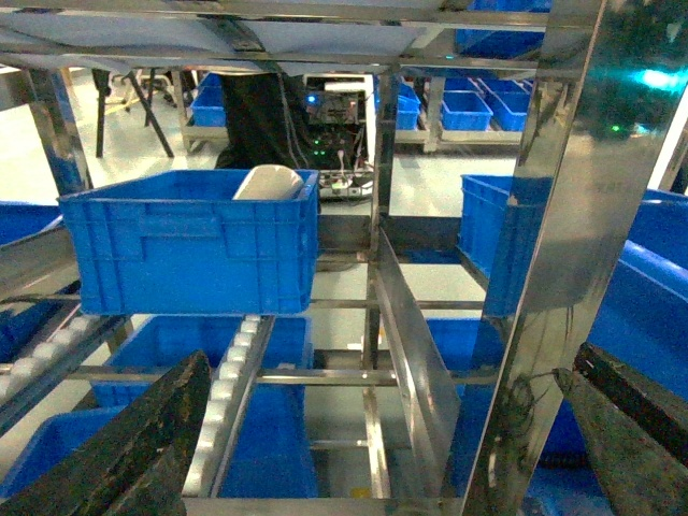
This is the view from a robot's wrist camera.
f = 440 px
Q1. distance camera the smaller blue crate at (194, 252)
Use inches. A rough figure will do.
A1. 22

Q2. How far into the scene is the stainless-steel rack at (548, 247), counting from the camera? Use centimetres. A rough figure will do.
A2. 18

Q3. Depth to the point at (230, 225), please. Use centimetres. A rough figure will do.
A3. 56

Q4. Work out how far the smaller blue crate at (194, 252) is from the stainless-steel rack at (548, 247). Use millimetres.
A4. 490

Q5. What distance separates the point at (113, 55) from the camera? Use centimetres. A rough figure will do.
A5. 58

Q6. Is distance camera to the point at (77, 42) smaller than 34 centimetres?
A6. nope

